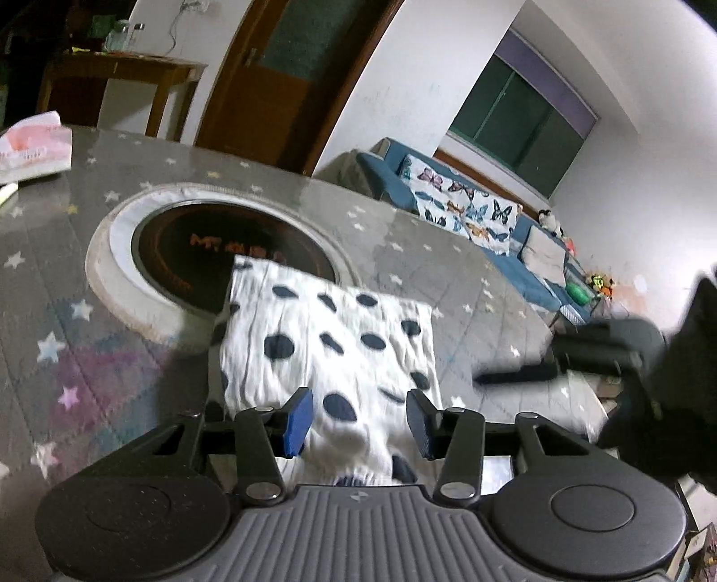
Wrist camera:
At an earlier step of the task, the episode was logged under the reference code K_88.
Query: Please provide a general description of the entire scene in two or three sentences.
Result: A white cloth with dark spots stands in front of the gripper on a grey surface decorated with stars. Behind the cloth is a round, dark disc with a pale rim and reddish lettering. The background shows a room with a wooden door, a window and a blue sofa holding several cushions.
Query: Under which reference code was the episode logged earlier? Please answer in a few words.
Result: Reference code K_88
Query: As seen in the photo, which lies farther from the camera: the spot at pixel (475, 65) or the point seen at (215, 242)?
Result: The spot at pixel (475, 65)
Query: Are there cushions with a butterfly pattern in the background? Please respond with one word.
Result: Yes
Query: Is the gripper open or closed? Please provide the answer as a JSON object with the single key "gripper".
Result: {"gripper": "open"}
